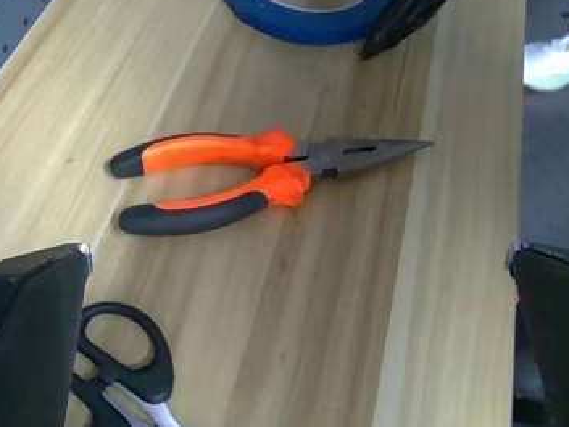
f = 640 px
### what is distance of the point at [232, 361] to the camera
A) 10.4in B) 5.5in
A)

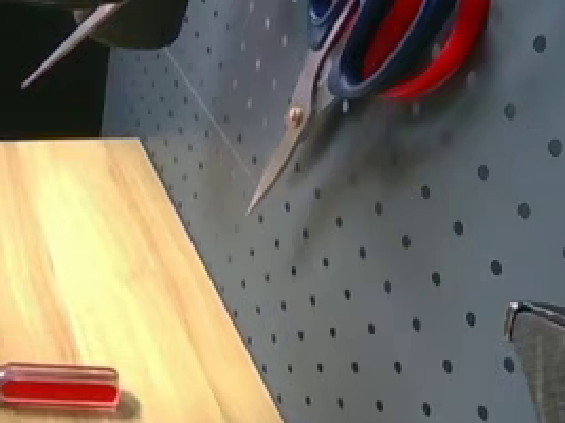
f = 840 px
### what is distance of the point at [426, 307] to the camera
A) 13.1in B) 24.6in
A)

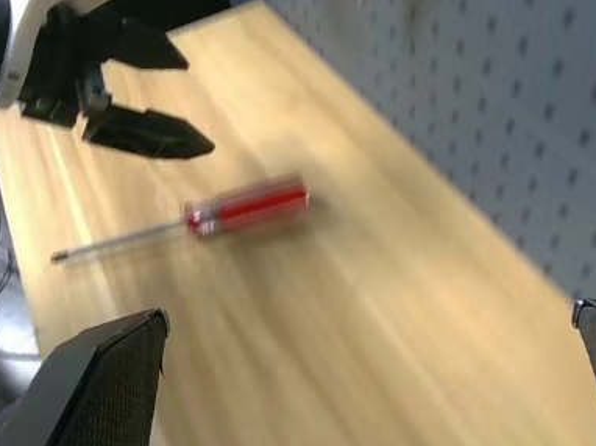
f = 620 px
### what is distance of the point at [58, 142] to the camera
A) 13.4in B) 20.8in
B)

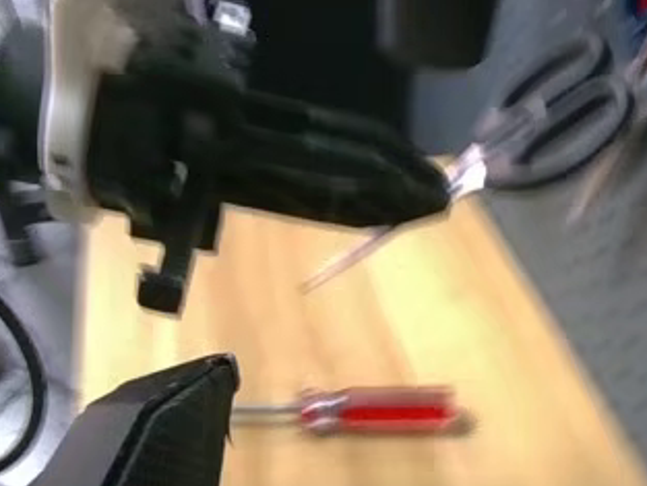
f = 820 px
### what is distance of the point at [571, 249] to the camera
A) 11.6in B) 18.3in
B)

